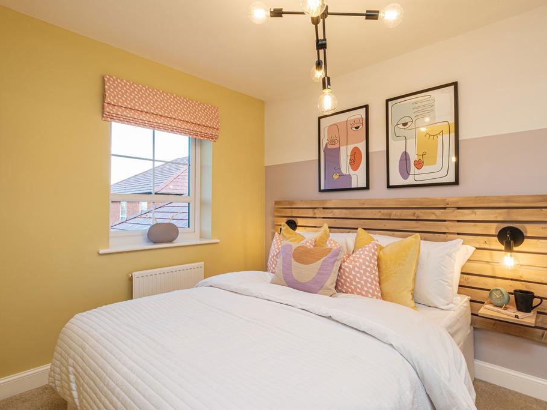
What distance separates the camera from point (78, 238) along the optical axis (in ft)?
7.49

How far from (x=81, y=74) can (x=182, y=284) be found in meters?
1.89

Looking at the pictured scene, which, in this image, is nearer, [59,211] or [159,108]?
[59,211]

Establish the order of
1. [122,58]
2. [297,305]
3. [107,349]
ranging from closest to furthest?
[107,349] → [297,305] → [122,58]

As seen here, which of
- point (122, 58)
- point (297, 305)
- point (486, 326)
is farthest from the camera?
point (122, 58)

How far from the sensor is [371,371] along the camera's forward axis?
3.51ft

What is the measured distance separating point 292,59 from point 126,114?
4.80 ft

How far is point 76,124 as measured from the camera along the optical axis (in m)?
2.28

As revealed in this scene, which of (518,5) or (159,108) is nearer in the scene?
(518,5)

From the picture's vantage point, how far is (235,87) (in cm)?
323

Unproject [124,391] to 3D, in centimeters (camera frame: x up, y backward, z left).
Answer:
(-64, -103, 51)

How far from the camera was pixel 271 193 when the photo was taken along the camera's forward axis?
3578 mm

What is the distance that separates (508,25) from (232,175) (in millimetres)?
2594

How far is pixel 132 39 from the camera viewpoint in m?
2.35

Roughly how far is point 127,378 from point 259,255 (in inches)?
100

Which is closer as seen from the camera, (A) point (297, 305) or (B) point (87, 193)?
(A) point (297, 305)

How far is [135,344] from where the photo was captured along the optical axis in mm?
1281

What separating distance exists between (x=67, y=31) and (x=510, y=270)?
3.56m

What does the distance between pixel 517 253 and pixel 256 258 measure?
2.45 m

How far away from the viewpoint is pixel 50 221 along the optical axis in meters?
2.16

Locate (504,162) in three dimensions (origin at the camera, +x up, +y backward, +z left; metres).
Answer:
(0.29, -2.03, -1.59)

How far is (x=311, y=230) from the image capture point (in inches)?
122

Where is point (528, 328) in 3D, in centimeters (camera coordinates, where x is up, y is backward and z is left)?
(-79, -188, -163)
